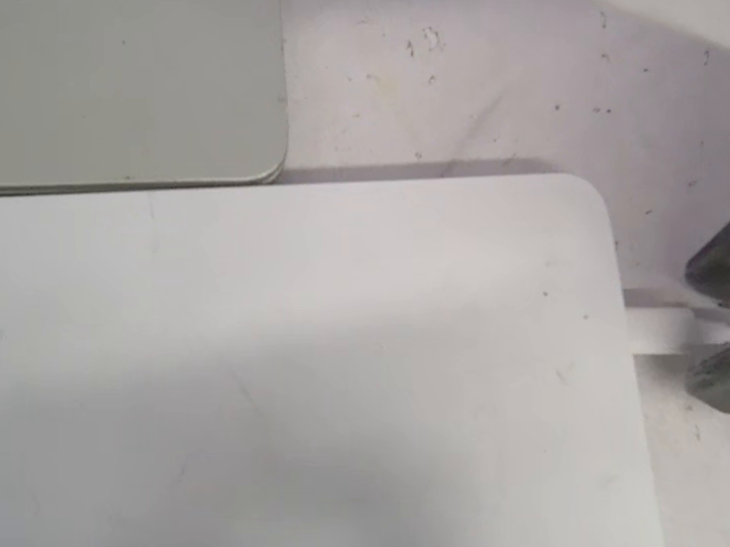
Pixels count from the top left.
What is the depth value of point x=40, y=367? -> 13.3 cm from the camera.
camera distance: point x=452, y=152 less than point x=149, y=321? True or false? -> false
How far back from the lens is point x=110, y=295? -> It's roughly 13.9 cm from the lens.
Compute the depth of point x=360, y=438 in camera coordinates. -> I'd estimate 14.3 cm.
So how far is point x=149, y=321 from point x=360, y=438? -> That's roughly 5.0 cm.
